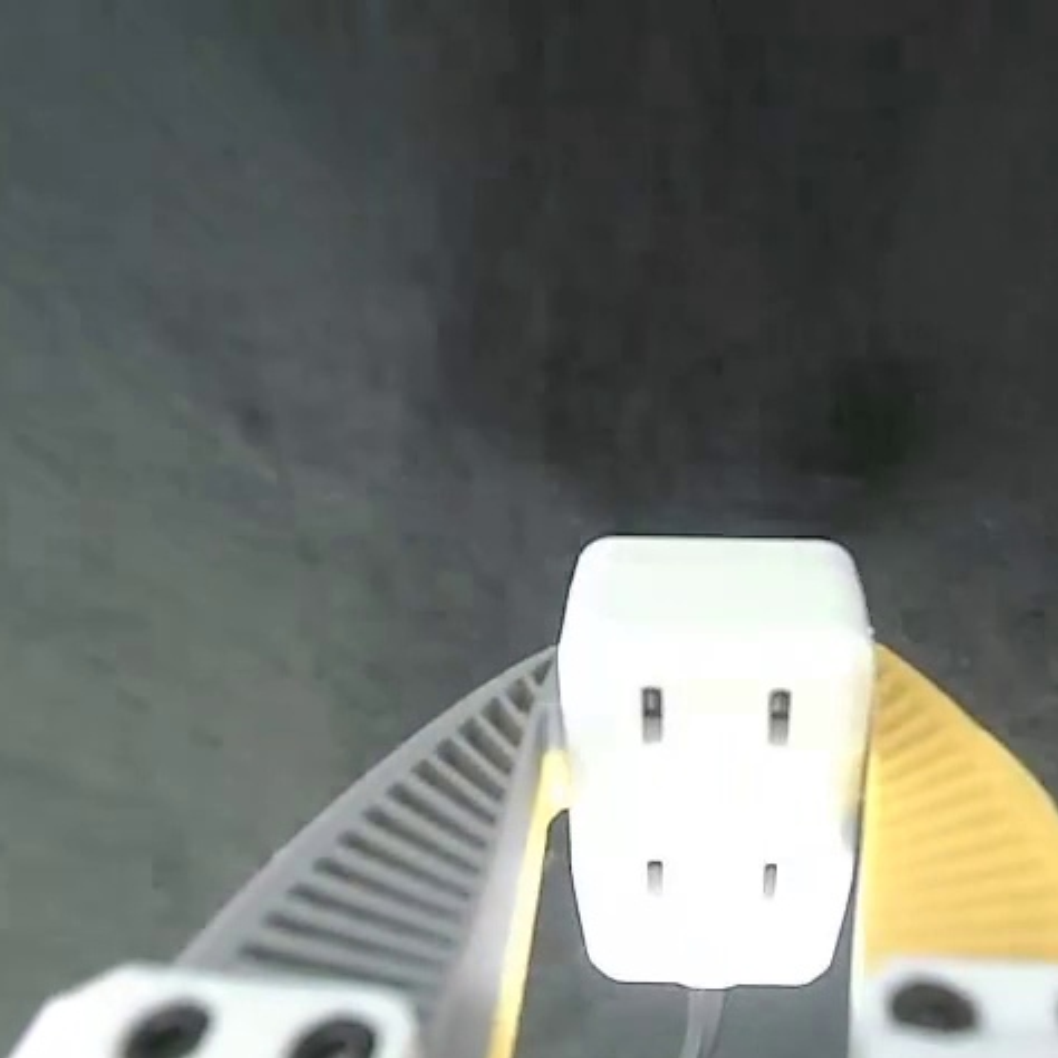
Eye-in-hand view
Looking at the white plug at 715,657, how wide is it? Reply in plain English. To grasp the white plug at 715,657, the gripper must open about 3.3 cm.
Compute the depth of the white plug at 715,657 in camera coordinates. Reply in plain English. The estimated depth of the white plug at 715,657 from the camera is 10.7 cm.
